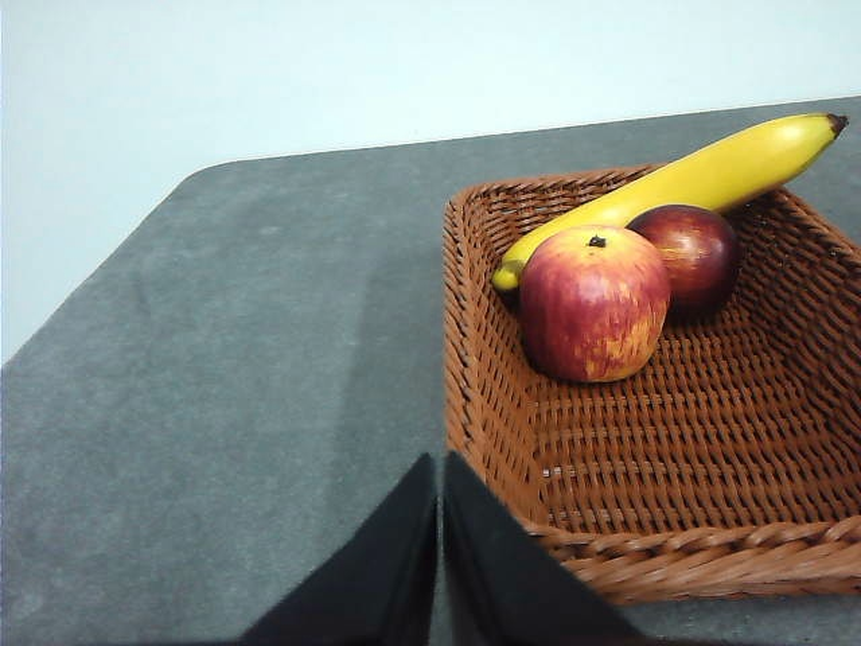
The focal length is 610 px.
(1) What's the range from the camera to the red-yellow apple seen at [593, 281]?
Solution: approximately 10.4 in
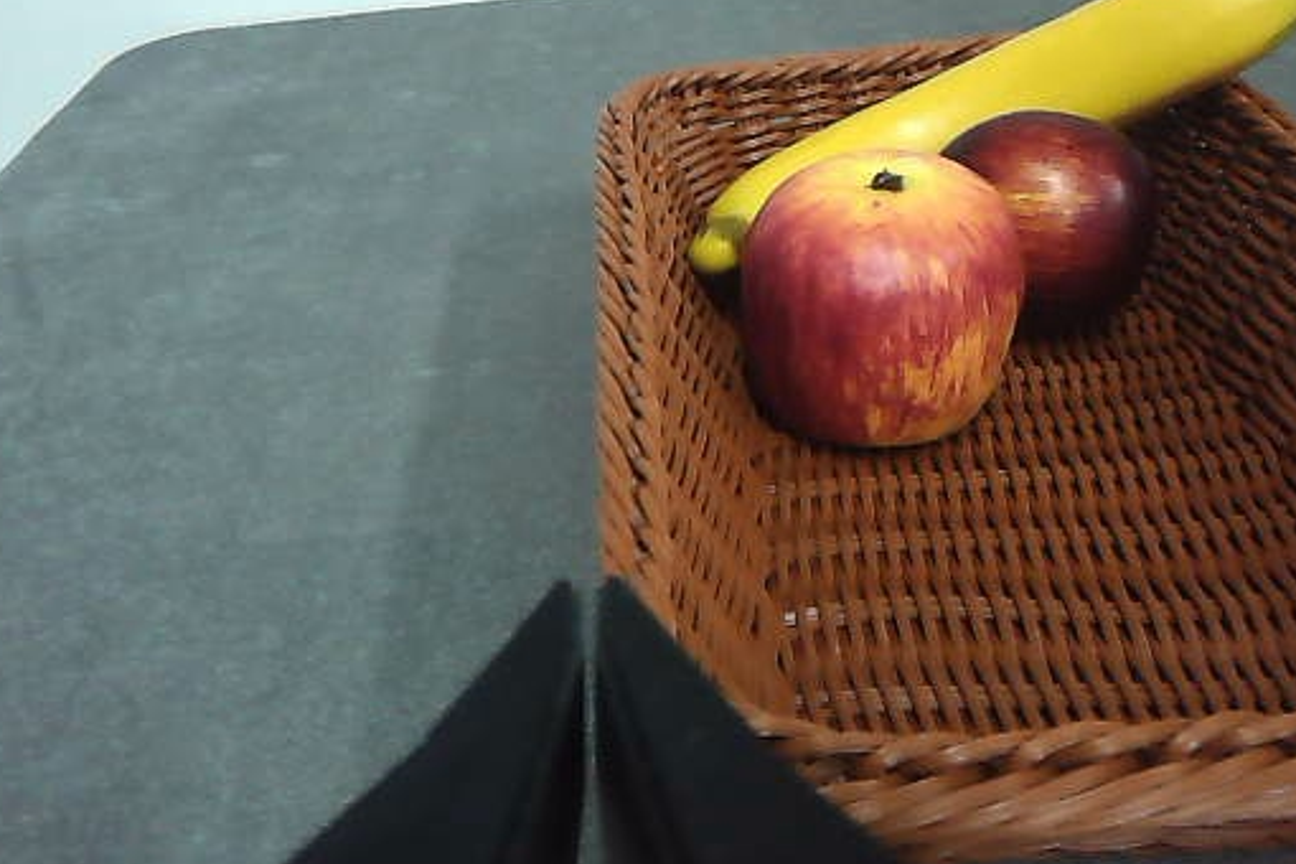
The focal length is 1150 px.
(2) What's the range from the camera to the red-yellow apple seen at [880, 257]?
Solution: approximately 10.4 in
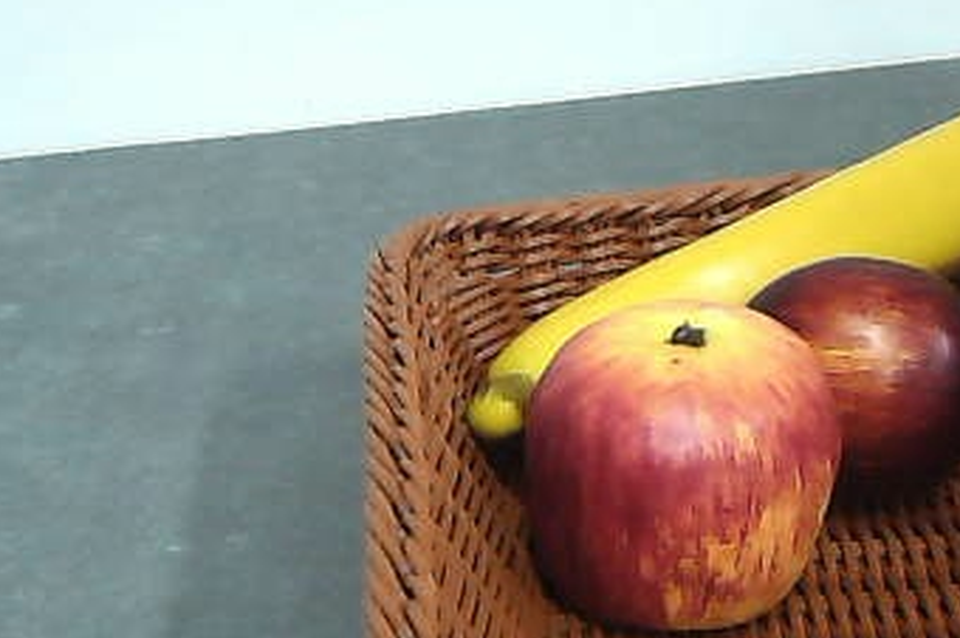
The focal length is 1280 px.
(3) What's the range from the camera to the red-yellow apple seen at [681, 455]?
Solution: approximately 10.4 in
